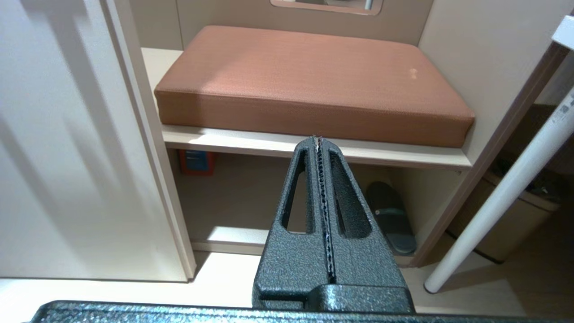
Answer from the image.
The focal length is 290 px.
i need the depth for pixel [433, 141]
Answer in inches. 24.9 inches, roughly.
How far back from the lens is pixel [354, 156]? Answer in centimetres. 60.8 centimetres, roughly.
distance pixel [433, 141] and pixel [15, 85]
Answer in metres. ~0.751 metres
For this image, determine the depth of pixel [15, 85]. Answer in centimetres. Somewhere near 41.9 centimetres.
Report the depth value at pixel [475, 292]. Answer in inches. The camera is 32.5 inches from pixel [475, 292].
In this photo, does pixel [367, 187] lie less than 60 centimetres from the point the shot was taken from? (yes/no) No.
